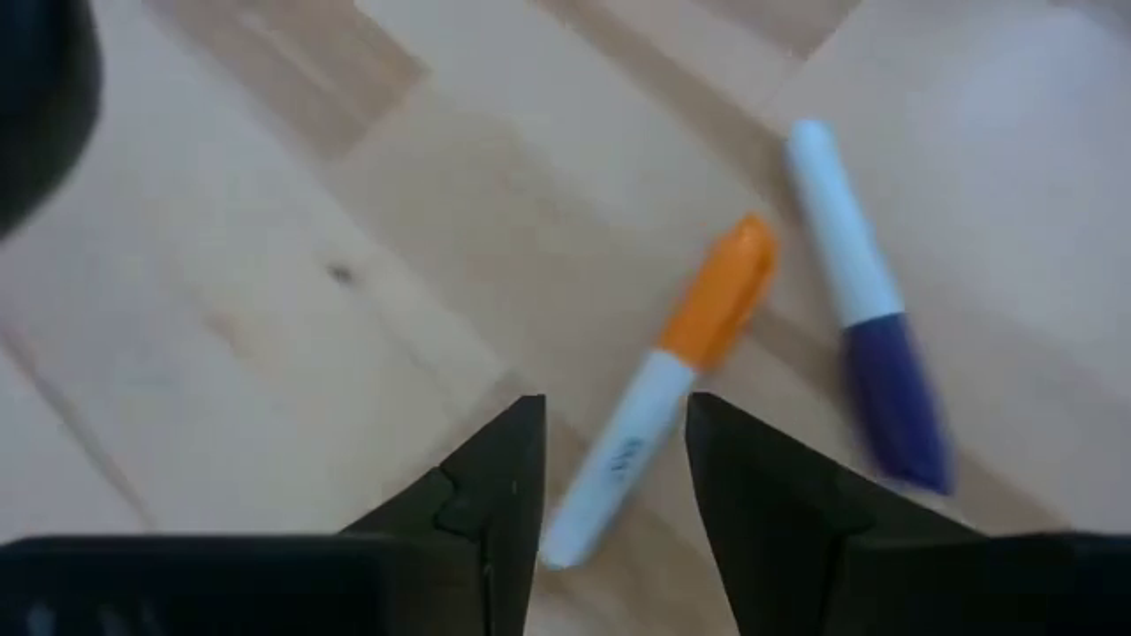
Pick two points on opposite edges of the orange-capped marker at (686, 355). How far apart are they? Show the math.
True size ≈ 8.9 cm
Opposite edges: (555, 567), (766, 228)
Apparent size = √((766 − 555)² + (567 − 228)²) = 399 px
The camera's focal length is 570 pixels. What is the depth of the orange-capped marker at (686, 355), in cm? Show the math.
Depth = focal length × true size / apparent size = 570 × 8.9 / 399 = 12.7 cm
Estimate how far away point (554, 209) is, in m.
0.146
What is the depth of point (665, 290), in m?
0.139
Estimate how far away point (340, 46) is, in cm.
16.2
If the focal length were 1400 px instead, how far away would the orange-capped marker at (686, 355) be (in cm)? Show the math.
Depth = focal length × true size / apparent size = 1400 × 8.9 / 399 = 31.2 cm
